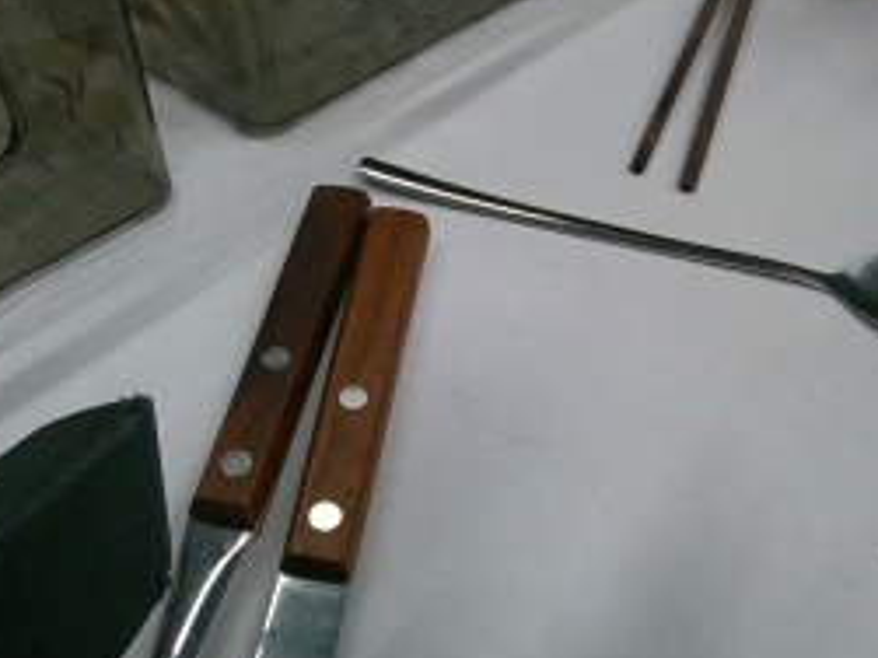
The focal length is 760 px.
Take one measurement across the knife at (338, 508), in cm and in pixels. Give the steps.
True span ≈ 1.3 cm
Edges: (298, 498), (366, 515)
Span in the image = √((366 - 298)² + (515 - 498)²) = 70 px
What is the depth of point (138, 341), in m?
0.176
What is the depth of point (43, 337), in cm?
17.5
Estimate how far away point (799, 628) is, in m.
0.146
